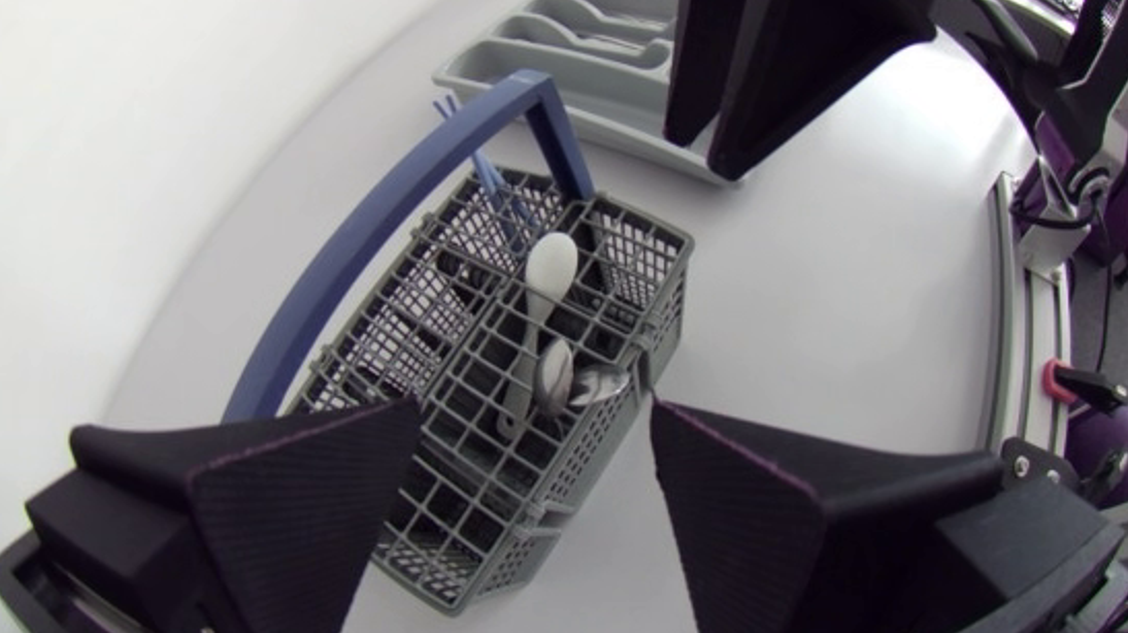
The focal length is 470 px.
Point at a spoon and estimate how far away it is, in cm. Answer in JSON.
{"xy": [553, 254], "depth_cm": 23.2}
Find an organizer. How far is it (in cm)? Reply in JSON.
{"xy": [493, 489], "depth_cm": 19.5}
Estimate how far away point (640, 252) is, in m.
0.241
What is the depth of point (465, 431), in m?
0.210
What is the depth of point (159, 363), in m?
0.438
